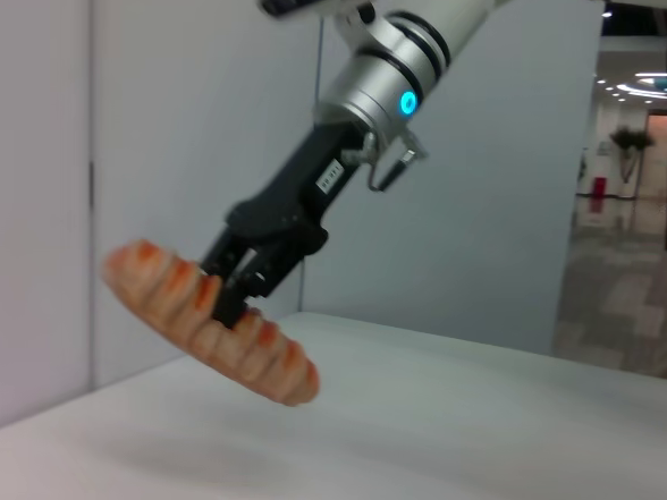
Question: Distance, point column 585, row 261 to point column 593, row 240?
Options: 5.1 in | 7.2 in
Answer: 5.1 in

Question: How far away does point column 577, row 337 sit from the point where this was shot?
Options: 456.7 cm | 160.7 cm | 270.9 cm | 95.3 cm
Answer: 270.9 cm

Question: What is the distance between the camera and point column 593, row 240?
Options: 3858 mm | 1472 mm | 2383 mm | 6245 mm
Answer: 3858 mm

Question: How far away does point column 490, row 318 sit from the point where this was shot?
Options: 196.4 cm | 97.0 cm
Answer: 97.0 cm

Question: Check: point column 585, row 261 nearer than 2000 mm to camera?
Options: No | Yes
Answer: No

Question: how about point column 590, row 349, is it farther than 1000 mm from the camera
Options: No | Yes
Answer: Yes

